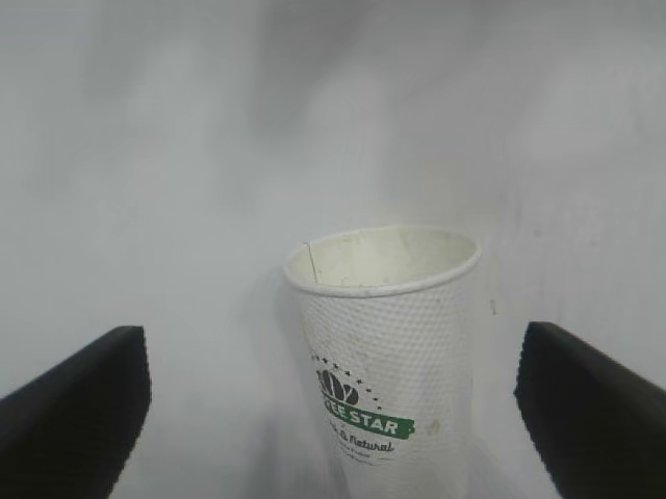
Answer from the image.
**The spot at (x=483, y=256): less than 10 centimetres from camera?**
No.

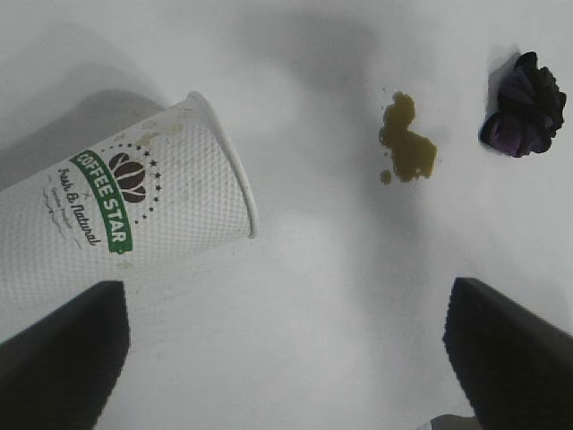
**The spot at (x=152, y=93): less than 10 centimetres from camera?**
No.

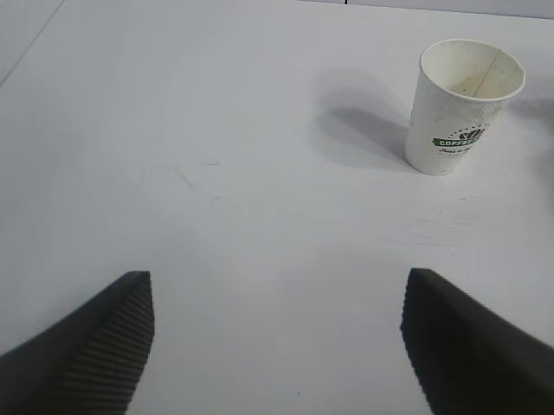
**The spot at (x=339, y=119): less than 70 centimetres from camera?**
Yes.

